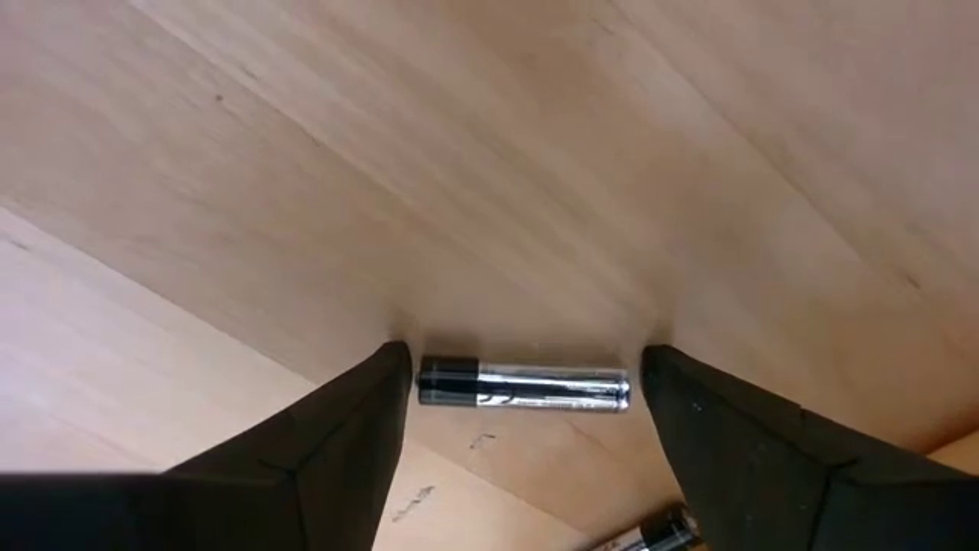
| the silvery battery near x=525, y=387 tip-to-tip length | 42 mm |
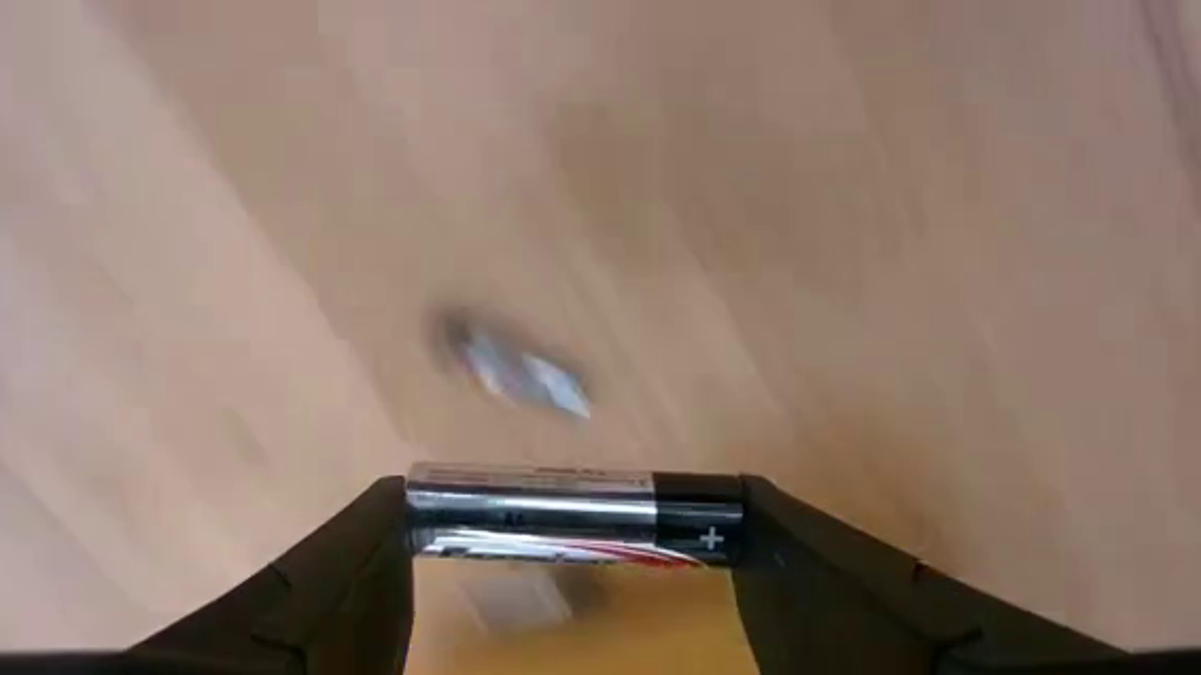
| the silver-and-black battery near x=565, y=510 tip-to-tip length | 47 mm |
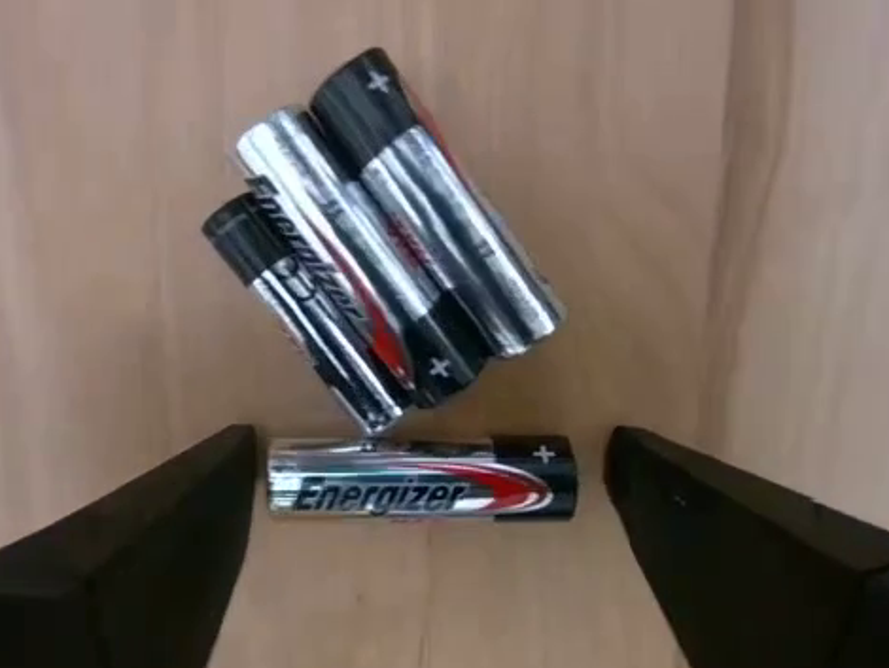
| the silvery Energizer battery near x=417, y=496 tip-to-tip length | 47 mm |
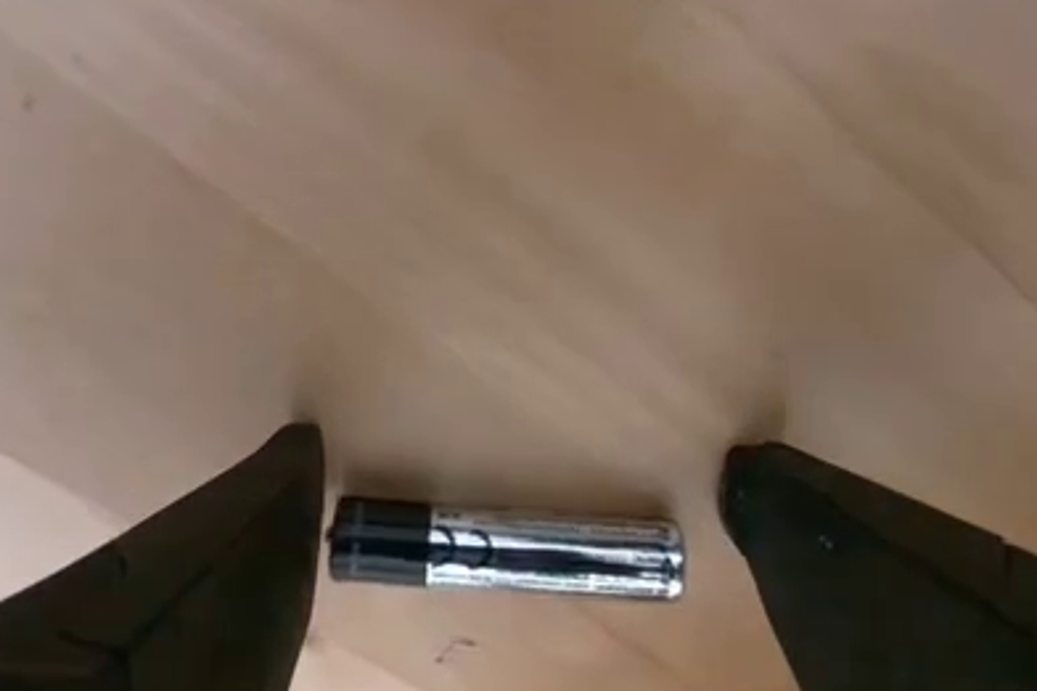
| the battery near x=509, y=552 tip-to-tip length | 42 mm |
